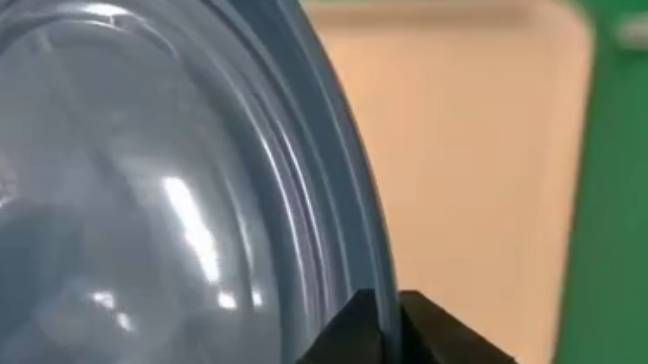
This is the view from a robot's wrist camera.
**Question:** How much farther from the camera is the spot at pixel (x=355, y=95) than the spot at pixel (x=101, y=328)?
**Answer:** 13.7 in

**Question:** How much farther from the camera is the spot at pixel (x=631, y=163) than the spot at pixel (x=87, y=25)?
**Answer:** 8.5 in

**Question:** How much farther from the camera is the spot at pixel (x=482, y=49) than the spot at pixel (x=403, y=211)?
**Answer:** 2.4 in

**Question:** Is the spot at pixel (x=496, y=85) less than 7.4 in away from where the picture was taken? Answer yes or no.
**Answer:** No

